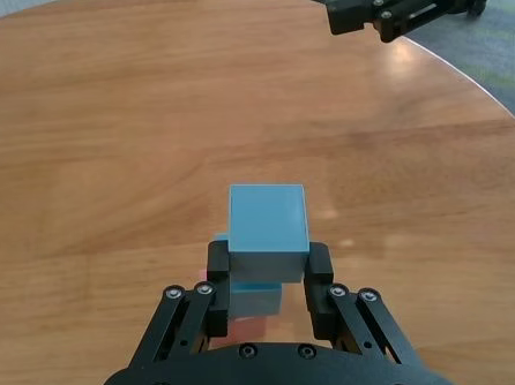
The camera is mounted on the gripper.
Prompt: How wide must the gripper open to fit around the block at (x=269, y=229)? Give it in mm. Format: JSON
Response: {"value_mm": 30}

